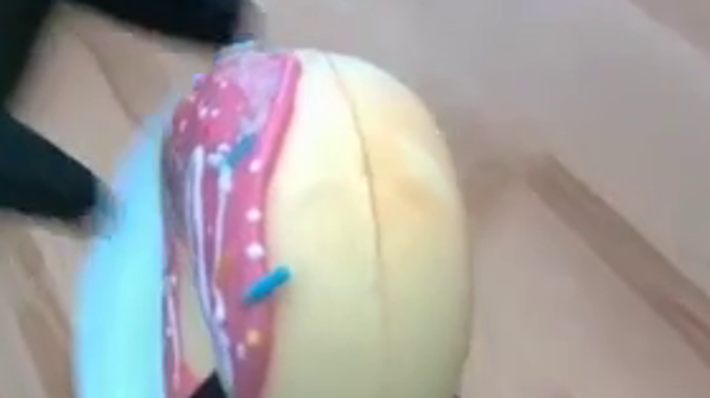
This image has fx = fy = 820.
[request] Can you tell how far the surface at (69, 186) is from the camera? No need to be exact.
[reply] 107 mm
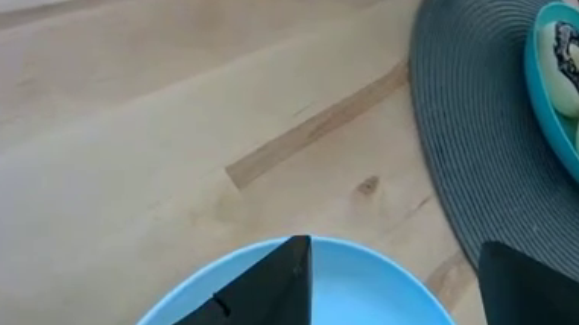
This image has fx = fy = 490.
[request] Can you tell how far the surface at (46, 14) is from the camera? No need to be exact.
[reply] 223 mm
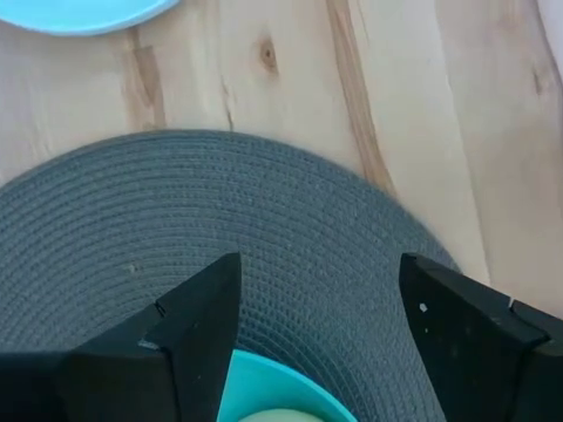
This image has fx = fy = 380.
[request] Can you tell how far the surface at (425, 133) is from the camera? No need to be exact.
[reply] 201 mm
